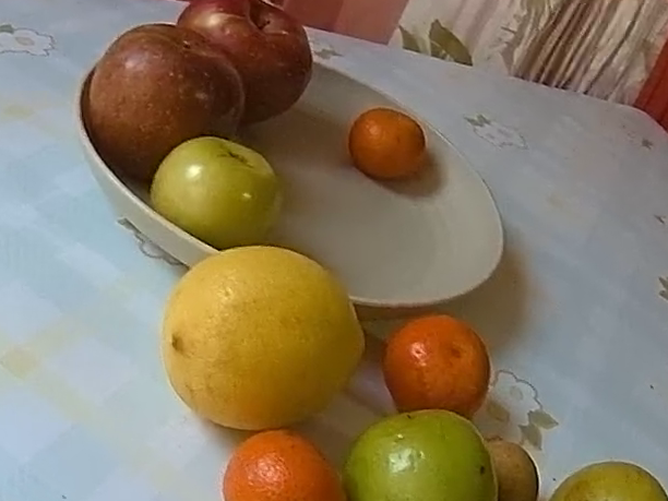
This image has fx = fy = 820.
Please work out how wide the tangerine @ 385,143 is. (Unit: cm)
approx. 3.5 cm
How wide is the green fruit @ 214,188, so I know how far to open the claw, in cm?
approx. 4.4 cm
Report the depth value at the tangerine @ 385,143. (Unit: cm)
approx. 35.2 cm
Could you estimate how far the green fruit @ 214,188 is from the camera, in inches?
approx. 10.4 in
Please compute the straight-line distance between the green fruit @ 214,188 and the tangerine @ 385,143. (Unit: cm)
approx. 12.2 cm
